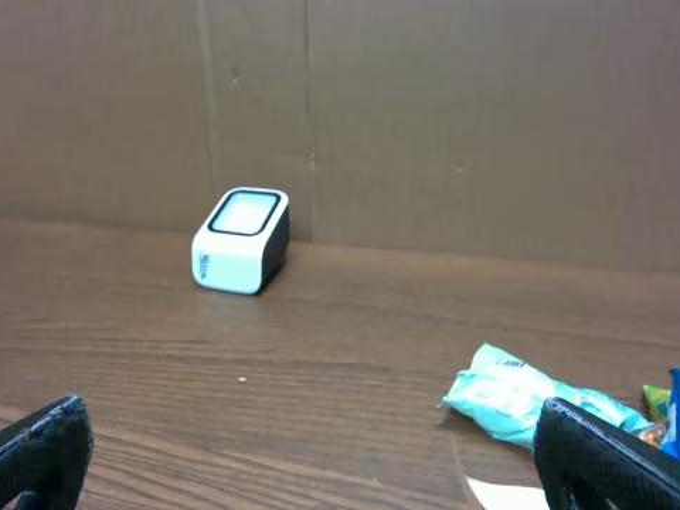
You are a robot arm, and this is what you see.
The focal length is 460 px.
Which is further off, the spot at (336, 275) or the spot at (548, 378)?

The spot at (336, 275).

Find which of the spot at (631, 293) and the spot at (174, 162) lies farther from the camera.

The spot at (174, 162).

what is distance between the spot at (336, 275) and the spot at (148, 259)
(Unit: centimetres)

25.7cm.

